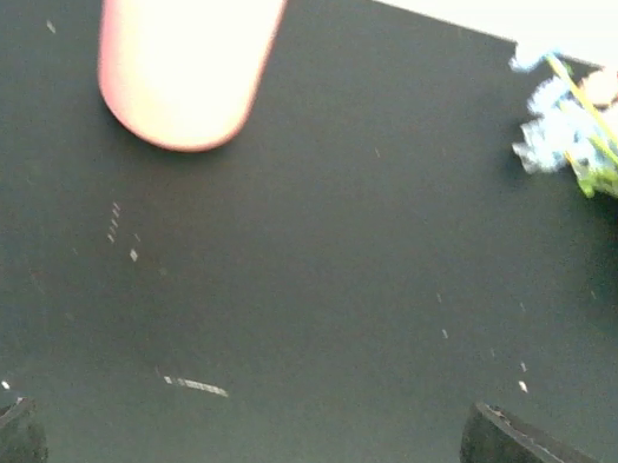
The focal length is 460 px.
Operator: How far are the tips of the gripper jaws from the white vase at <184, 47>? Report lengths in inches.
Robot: 10.2
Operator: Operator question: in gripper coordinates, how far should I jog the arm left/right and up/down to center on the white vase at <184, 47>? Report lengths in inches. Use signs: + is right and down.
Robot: -1.8, -2.9
